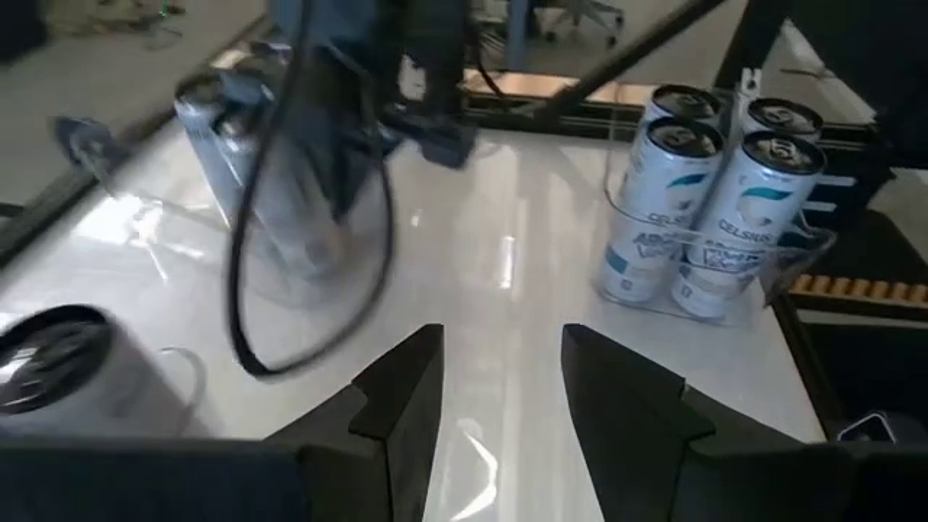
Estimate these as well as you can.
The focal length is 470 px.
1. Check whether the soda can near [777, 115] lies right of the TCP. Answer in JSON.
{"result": true}
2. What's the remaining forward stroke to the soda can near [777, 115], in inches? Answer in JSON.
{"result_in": 11.2}
